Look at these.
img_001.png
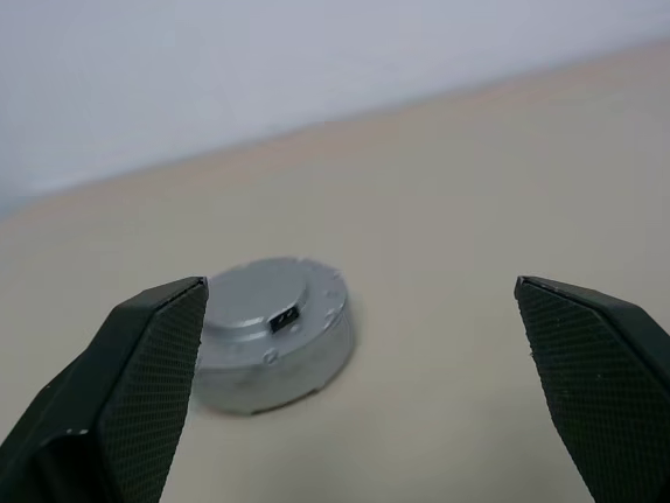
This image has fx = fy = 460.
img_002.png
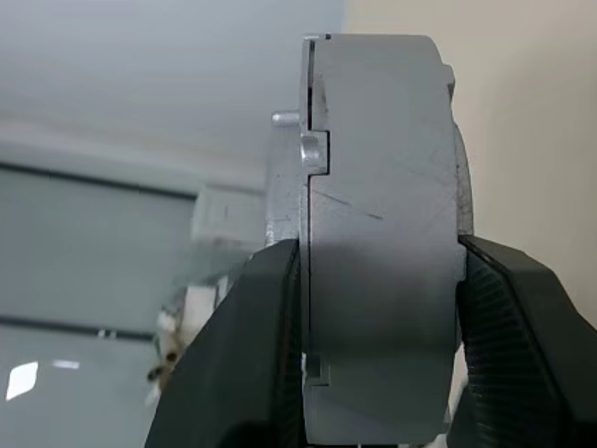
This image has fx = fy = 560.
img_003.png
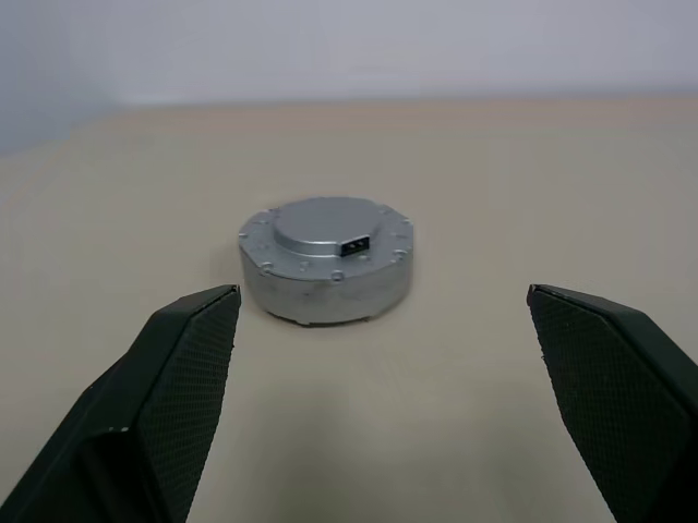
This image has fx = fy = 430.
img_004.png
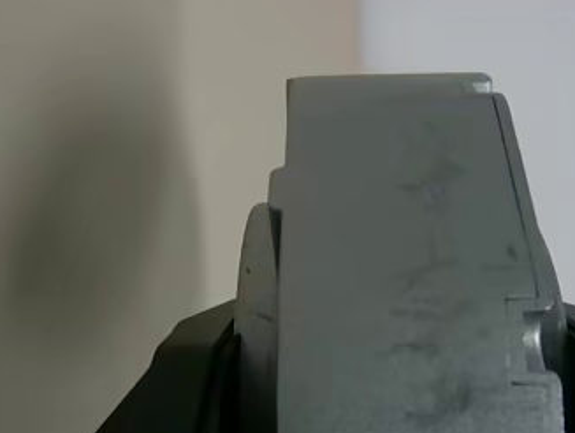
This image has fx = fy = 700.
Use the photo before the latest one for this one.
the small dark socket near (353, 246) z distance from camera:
19.3 centimeters
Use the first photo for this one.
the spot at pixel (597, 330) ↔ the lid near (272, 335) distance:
13.3 centimeters
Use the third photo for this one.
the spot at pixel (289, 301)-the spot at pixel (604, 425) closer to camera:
The spot at pixel (604, 425)
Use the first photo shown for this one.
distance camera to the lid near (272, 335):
18.7 centimeters
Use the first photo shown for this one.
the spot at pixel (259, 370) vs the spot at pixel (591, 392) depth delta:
10.0 centimeters
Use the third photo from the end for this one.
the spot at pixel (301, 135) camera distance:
9.9 centimeters
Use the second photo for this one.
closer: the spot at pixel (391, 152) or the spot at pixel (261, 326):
The spot at pixel (261, 326)
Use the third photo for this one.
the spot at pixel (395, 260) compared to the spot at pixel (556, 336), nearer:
The spot at pixel (556, 336)
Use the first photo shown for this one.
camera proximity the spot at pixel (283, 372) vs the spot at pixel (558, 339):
The spot at pixel (558, 339)
